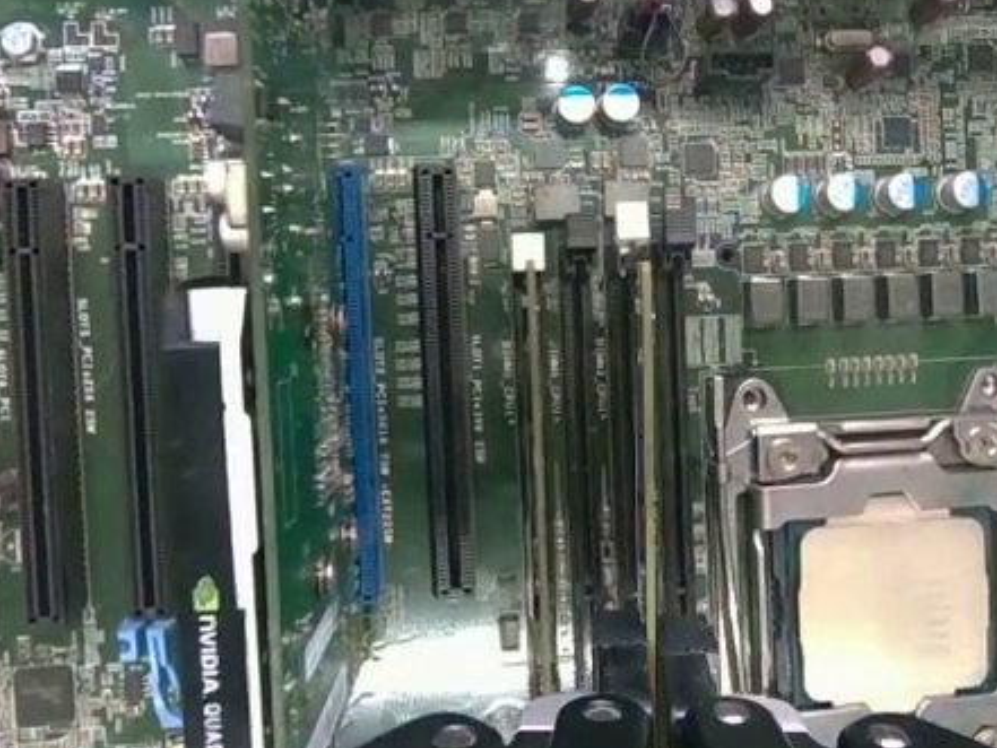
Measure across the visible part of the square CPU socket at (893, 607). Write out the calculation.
Actual size ≈ 4.4 cm
Endpoints: (799, 607), (989, 607)
Size in the image = 989 − 799 = 190 px
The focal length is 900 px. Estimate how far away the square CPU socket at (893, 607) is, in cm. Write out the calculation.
Depth = focal length × actual size / size in the image = 900 × 4.4 / 190 = 20.8 cm
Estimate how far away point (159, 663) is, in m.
0.17
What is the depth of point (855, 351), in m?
0.20
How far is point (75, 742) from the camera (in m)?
0.19
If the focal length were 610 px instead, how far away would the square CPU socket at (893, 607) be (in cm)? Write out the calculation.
Depth = focal length × actual size / size in the image = 610 × 4.4 / 190 = 14.1 cm
